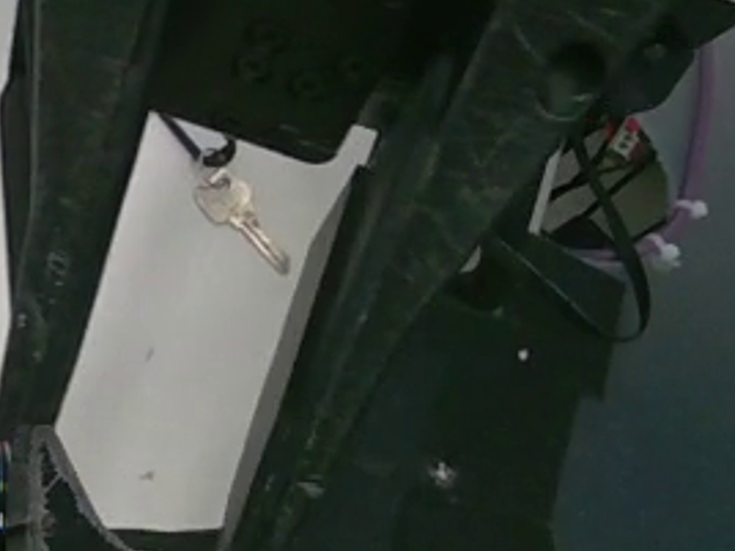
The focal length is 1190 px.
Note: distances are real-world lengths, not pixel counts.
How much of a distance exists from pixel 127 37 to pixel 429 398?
1.288 feet

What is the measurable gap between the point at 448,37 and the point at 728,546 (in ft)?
1.495

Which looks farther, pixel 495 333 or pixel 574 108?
pixel 495 333

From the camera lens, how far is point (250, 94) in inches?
8.00

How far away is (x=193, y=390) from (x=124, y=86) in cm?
34.1

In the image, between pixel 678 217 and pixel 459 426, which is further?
pixel 678 217

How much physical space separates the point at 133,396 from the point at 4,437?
1.035 ft

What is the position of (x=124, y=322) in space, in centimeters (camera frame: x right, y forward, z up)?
(-9.9, 48.0, -1.9)

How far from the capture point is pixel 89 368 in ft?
1.527

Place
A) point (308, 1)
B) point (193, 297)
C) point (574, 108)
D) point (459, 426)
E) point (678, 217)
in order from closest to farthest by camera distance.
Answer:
point (574, 108)
point (308, 1)
point (193, 297)
point (459, 426)
point (678, 217)

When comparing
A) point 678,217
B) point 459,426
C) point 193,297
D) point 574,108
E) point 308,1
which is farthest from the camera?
point 678,217

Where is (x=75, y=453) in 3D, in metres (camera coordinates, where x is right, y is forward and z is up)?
(-0.112, 0.450, -0.069)

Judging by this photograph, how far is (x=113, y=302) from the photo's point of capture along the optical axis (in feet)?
1.580

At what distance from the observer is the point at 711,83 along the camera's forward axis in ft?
2.248

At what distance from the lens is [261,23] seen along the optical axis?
0.624 feet

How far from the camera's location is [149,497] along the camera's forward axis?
0.458 m

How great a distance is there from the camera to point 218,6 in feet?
0.618

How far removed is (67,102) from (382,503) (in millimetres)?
372

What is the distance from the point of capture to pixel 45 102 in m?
0.151

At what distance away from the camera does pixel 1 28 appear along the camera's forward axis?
19.91 inches

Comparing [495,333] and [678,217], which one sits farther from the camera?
[678,217]

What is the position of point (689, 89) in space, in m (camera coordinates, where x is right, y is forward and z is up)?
(0.159, 0.680, 0.096)

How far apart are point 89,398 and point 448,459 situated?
0.513 feet
